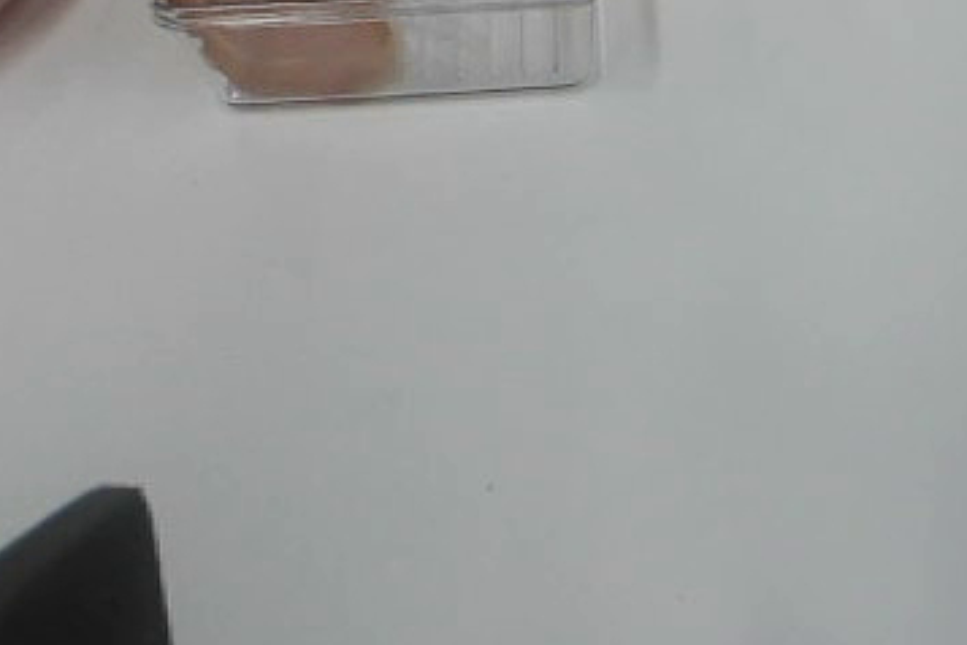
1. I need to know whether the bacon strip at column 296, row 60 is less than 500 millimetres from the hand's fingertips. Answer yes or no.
yes
